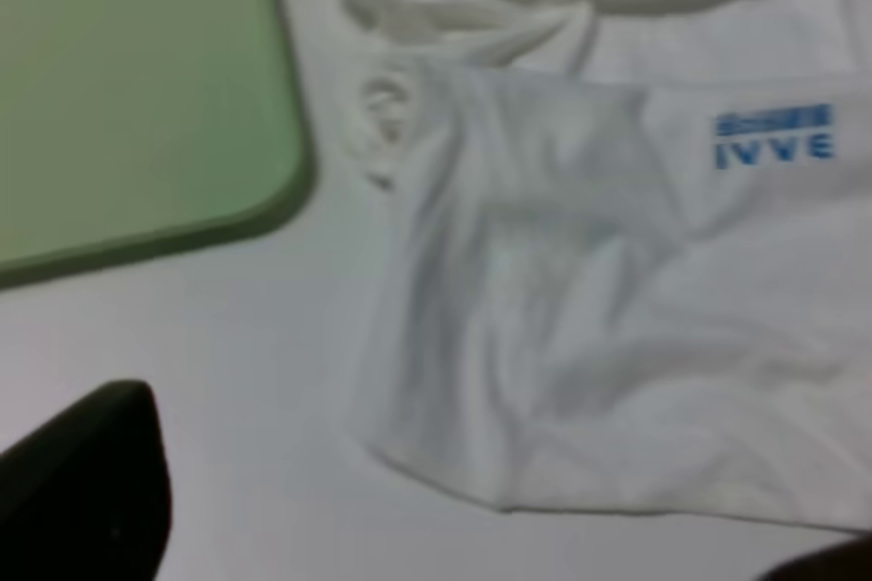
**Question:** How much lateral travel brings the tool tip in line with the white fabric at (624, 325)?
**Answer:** Right: 4 cm

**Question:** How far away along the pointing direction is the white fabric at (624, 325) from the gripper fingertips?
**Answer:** 23 cm

